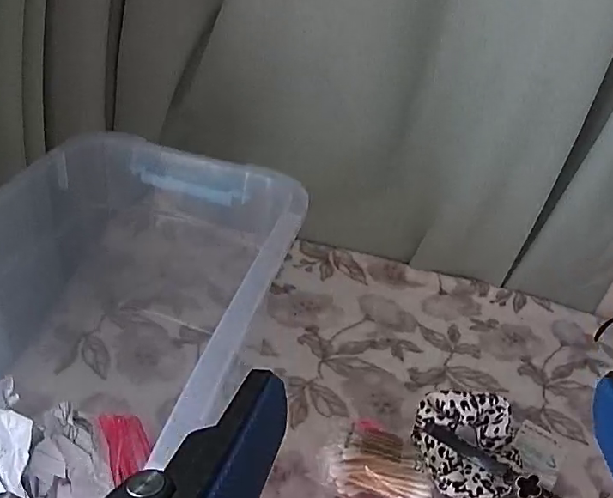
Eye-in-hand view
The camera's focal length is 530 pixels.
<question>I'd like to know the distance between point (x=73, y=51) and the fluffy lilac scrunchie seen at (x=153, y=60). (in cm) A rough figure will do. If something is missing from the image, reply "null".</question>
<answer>null</answer>
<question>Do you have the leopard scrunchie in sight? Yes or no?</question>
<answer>Yes</answer>
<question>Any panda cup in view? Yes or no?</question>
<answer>No</answer>
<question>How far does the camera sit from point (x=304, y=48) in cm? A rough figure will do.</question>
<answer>54</answer>
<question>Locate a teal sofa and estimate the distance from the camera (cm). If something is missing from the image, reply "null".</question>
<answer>null</answer>
